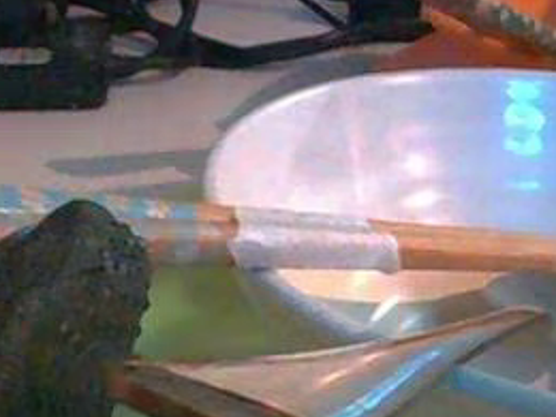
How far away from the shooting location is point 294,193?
203mm

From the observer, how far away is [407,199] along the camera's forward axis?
8.95 inches

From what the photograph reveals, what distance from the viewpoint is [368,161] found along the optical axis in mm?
225

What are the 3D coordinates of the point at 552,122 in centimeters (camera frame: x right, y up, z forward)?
(8.0, 2.5, 24.4)

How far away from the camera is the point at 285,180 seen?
0.202 meters

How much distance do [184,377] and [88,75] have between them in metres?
0.344

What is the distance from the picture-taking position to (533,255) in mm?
174

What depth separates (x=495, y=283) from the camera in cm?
21.7

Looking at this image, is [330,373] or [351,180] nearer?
[330,373]

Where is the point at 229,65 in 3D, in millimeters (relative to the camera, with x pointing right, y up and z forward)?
(-26, 79, 480)

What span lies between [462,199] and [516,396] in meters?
0.125

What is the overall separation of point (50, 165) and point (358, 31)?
0.214 meters

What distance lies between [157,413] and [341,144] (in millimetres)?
135

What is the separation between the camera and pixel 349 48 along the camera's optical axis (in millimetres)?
504

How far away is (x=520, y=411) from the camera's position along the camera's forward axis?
11.4cm

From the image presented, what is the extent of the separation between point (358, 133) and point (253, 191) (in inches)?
1.85

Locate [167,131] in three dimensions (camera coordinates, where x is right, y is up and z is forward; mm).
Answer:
(-50, 36, 403)

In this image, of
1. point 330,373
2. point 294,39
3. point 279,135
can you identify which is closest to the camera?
point 330,373

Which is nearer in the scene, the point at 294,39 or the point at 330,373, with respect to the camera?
the point at 330,373

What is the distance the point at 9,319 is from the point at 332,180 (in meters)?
0.147

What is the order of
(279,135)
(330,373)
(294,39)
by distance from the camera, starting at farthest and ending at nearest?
1. (294,39)
2. (279,135)
3. (330,373)

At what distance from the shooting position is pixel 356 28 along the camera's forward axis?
0.504 metres
